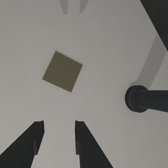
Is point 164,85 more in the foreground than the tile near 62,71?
no
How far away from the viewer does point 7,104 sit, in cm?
28.7 cm from the camera.
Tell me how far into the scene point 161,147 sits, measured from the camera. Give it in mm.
Depth: 447 mm.
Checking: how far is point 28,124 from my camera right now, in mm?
301 mm or so.
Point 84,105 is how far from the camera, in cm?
It's 35.9 cm away.
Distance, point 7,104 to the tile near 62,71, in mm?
I get 168 mm.
